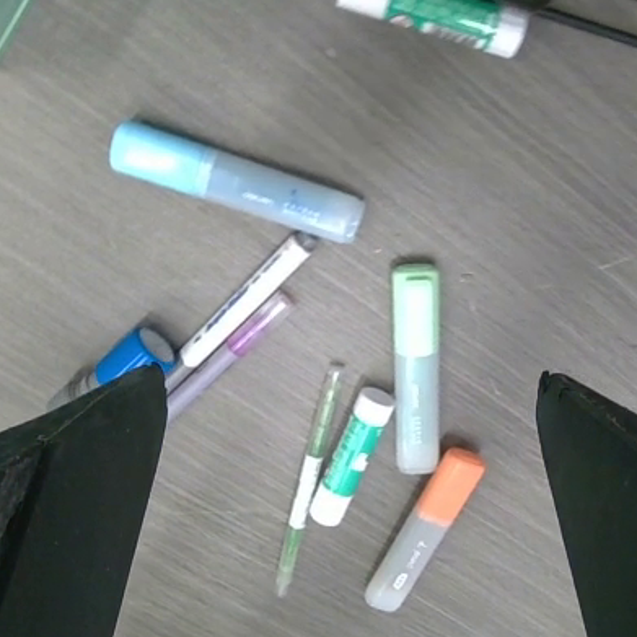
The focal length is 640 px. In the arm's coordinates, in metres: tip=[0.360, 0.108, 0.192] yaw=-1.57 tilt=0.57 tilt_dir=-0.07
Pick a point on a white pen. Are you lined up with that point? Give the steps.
White pen: at (295, 251)
Going straight down, the gripper lands at: (340, 244)
Gap right in the image ≈ -0.022 m
Gap up in the image ≈ -0.005 m
Image right, in the arm's axes = (cos(yaw), sin(yaw)) = (cos(-1.57), sin(-1.57)) = (0.001, -1.000)
Image up, in the arm's axes = (-sin(yaw), cos(yaw)) = (1.000, 0.001)
Move = gap right * image right + gap up * image up = -0.022 * (0.001, -1.000) + (-0.005) * (1.000, 0.001) = (-0.005, 0.022) m
New position = tip + move = (0.360, 0.108) + (-0.005, 0.022) = (0.355, 0.130) m
Length of the move = sqrt((-0.005)^2 + 0.022^2) = 0.023 m
Lined up (within 0.02 m)? 0.023 >= 0.02, so no
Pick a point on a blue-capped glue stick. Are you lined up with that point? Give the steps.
Blue-capped glue stick: at (147, 153)
Going straight down, the gripper lands at: (340, 244)
Gap right in the image ≈ -0.086 m
Gap up in the image ≈ 0.042 m
Image right, in the arm's axes = (cos(yaw), sin(yaw)) = (cos(-1.57), sin(-1.57)) = (0.001, -1.000)
Image up, in the arm's axes = (-sin(yaw), cos(yaw)) = (1.000, 0.001)
Move = gap right * image right + gap up * image up = -0.086 * (0.001, -1.000) + 0.042 * (1.000, 0.001) = (0.042, 0.086) m
New position = tip + move = (0.360, 0.108) + (0.042, 0.086) = (0.402, 0.194) m
Length of the move = sqrt(0.042^2 + 0.086^2) = 0.096 m
Lined up (within 0.02 m)? 0.096 >= 0.02, so no
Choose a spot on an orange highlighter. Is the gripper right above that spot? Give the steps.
Orange highlighter: at (450, 487)
Going straight down, the gripper lands at: (340, 244)
Gap right in the image ≈ 0.060 m
Gap up in the image ≈ -0.137 m
Image right, in the arm's axes = (cos(yaw), sin(yaw)) = (cos(-1.57), sin(-1.57)) = (0.001, -1.000)
Image up, in the arm's axes = (-sin(yaw), cos(yaw)) = (1.000, 0.001)
Move = gap right * image right + gap up * image up = 0.060 * (0.001, -1.000) + (-0.137) * (1.000, 0.001) = (-0.137, -0.060) m
New position = tip + move = (0.360, 0.108) + (-0.137, -0.060) = (0.223, 0.048) m
Length of the move = sqrt((-0.137)^2 + (-0.060)^2) = 0.150 m
Lined up (within 0.02 m)? 0.150 >= 0.02, so no
